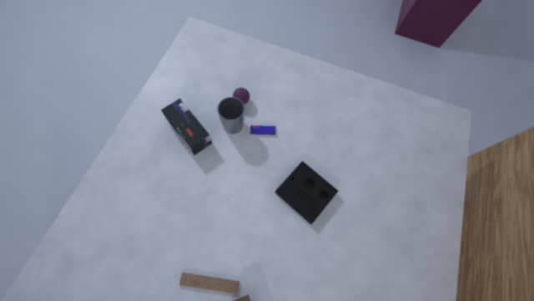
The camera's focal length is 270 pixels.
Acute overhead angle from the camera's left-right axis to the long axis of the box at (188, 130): 50 deg
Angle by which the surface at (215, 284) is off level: 0 deg
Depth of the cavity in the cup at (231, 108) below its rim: 7 centimeters
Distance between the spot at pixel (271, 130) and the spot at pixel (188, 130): 19 centimeters
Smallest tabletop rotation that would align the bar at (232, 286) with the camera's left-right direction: 8 deg
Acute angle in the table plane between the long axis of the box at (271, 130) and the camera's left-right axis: 0 deg
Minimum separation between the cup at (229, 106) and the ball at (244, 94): 2 centimeters
